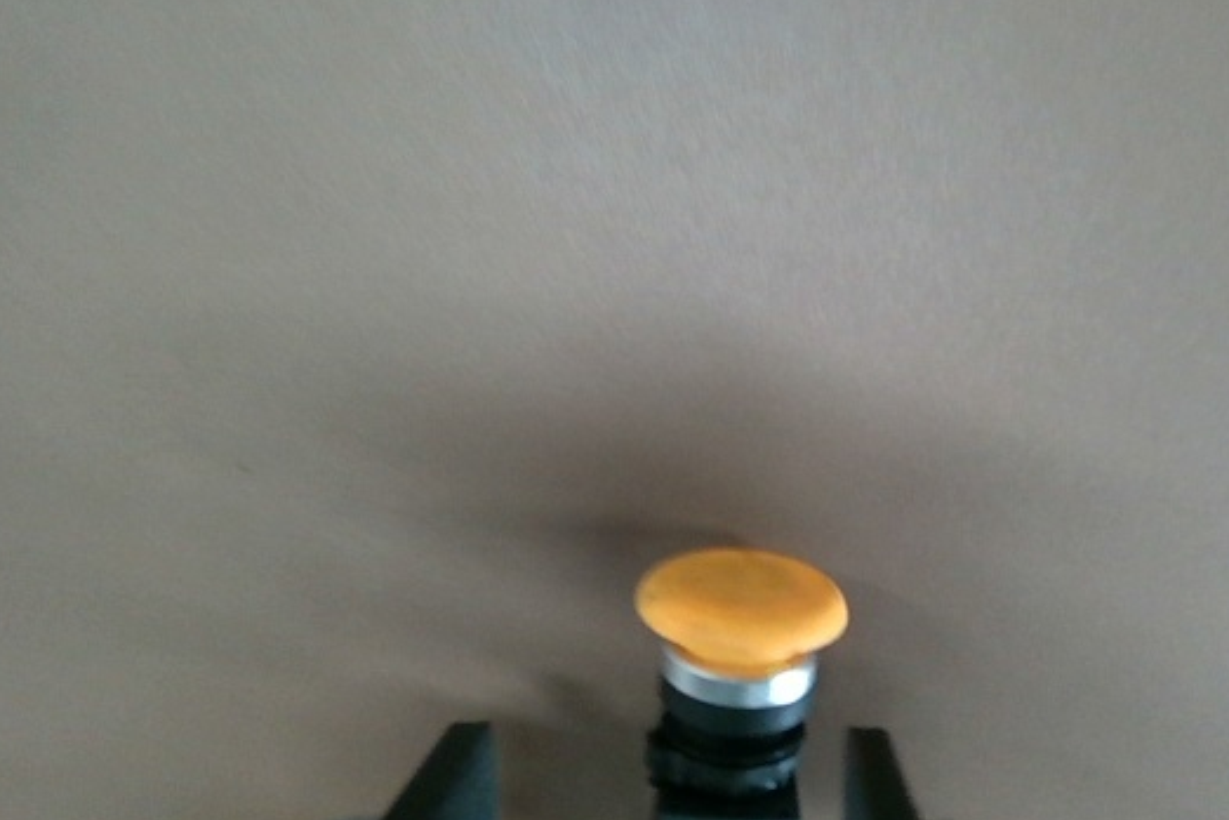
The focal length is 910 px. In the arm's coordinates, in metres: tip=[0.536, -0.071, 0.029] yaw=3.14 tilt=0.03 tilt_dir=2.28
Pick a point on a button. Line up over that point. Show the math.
Button: at (733, 764)
Spot straight below the gripper: (674, 753)
Offset right in the picture ≈ 0.011 m
Offset up in the picture ≈ -0.001 m
Picture right, in the arm's axes = (cos(yaw), sin(yaw)) = (cos(3.14), sin(3.14)) = (-1.000, 0.002)
Picture up, in the arm's axes = (-sin(yaw), cos(yaw)) = (-0.002, -1.000)
Move = offset right * picture right + offset up * picture up = 0.011 * (-1.000, 0.002) + (-0.001) * (-0.002, -1.000) = (-0.011, 0.001) m
Target = tip + move = (0.536, -0.071) + (-0.011, 0.001) = (0.525, -0.070) m
Distance to move = sqrt((-0.011)^2 + 0.001^2) = 0.011 m
Lined up before moving (within 0.02 m)? 0.011 < 0.02, so yes
